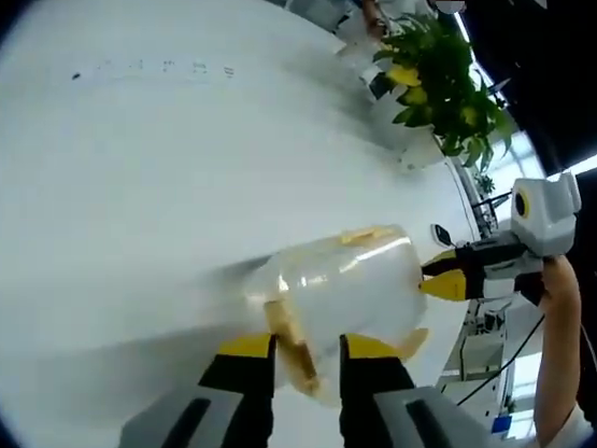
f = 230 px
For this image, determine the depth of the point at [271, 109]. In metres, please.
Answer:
0.27
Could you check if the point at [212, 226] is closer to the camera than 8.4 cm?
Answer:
no
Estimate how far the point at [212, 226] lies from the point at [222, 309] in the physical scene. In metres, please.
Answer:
0.07
